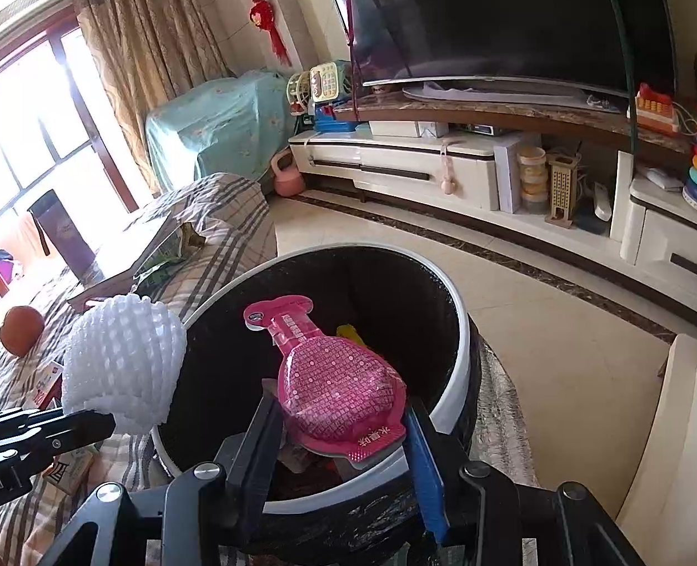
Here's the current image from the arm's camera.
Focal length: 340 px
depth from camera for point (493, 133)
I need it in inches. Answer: 37.4in.
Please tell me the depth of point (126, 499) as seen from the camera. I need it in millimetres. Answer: 56mm.
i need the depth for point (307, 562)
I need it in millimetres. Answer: 125mm.
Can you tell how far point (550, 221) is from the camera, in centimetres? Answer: 88.1cm.
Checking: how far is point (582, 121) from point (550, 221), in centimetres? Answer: 33.6cm.
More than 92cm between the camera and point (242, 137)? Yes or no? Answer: Yes.
